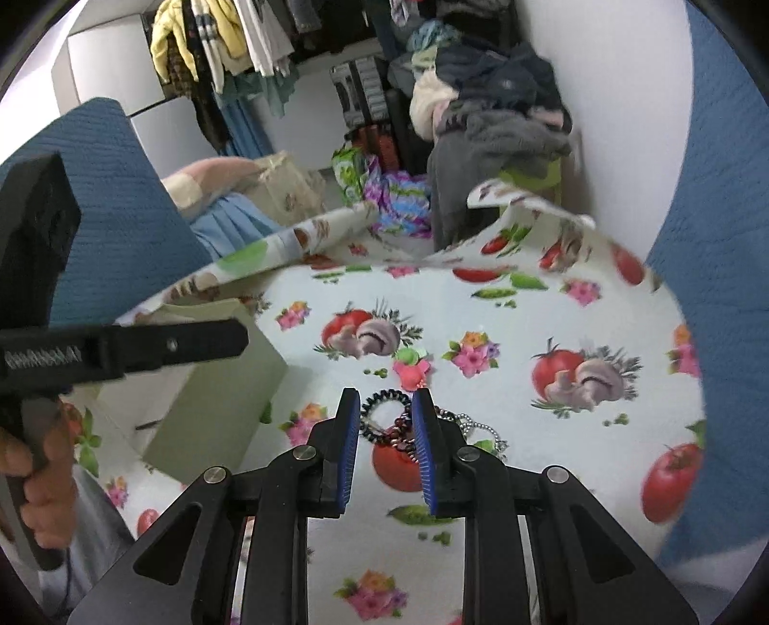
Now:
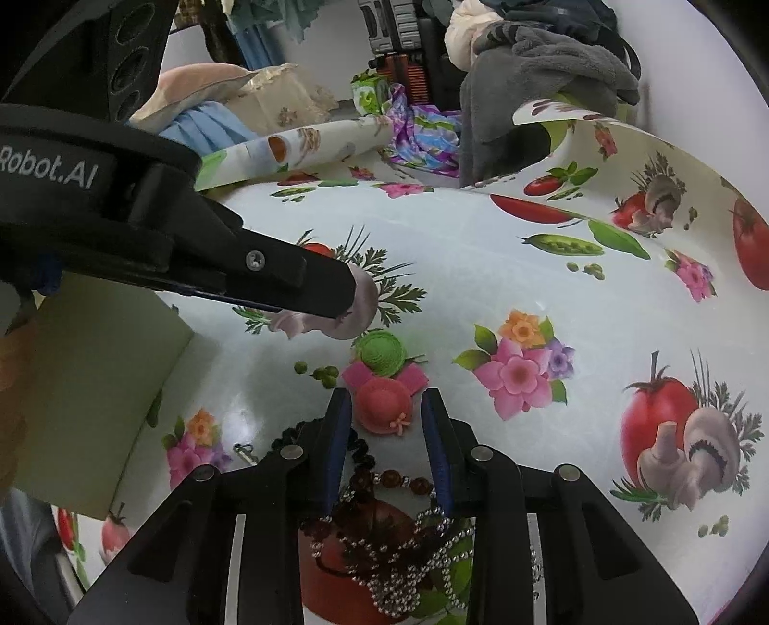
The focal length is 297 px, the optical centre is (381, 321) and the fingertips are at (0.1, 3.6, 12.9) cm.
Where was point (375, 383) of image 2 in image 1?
[407, 370]
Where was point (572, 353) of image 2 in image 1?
[499, 345]
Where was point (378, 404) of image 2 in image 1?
[410, 377]
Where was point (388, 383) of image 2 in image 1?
[413, 369]
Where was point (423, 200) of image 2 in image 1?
[414, 279]
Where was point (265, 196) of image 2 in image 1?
[308, 278]
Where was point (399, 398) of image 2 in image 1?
[419, 374]
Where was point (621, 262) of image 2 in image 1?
[528, 295]
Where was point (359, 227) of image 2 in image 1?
[381, 298]
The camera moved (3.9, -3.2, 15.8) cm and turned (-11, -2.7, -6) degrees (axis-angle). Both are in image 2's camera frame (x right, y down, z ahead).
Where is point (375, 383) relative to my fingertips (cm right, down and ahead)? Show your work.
Same point in image 1: (407, 370)
Lens distortion: small
Without the rotation = (407, 370) rotated by (11, 2.7, 6) degrees = (418, 316)
Parallax in y = 316 - 383 = -67 px
Pixels from centre = 316 - 321 = -5 px
Depth = (focal length * move down - pixels from centre * move ahead) / parallax = (297 * (-3.2) - (-5) * 15.8) / (-67) = (-950.4 - (-79)) / (-67) = -871.4 / (-67) = 13.0 cm
Right of the camera = (x - centre x) * depth / focal length = (375 - 381) * 13.0 / 297 = -0.3 cm
Down from the camera = (y - centre y) * depth / focal length = (383 - 321) * 13.0 / 297 = 2.7 cm
From the fingertips = (right, down, depth) - fingertips = (-0.3, 2.7, 13.0) - (0.1, 3.6, 12.9) = (-0.4, -0.9, 0.1) cm
Between the fingers? yes
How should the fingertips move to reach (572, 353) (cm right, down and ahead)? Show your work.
Same point in image 1: (499, 345)
Lens distortion: too large to triangulate
Depth by eye ~ 12.4 cm
Right of the camera ~ 9.5 cm
Down from the camera ~ 1.6 cm
From the fingertips = (right, down, depth) - fingertips = (9.5, 1.6, 12.4) - (0.1, 3.6, 12.9) = (9.4, -2.0, -0.5) cm
Between the fingers? no
